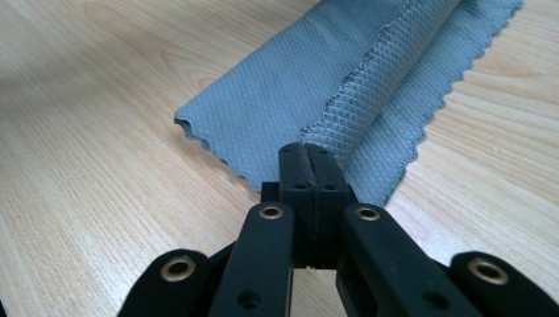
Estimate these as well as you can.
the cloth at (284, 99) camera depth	168 mm
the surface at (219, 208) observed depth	133 mm
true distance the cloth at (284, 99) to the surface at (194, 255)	122 mm
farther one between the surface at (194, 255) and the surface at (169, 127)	the surface at (169, 127)
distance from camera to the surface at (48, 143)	165 mm
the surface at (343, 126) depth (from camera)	121 mm
